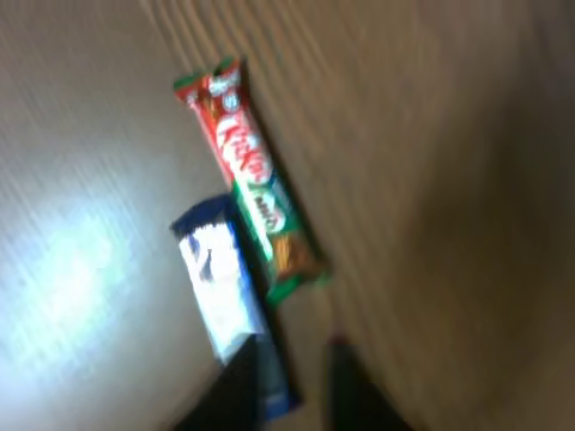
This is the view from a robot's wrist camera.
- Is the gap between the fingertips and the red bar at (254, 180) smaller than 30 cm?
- yes
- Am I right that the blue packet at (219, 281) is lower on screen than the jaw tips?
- No.
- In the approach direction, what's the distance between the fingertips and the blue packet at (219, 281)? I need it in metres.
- Roughly 0.121 m.
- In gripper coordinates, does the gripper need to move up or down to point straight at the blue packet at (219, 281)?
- Go down.
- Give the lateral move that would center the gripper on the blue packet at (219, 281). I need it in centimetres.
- That's 4.3 cm left.
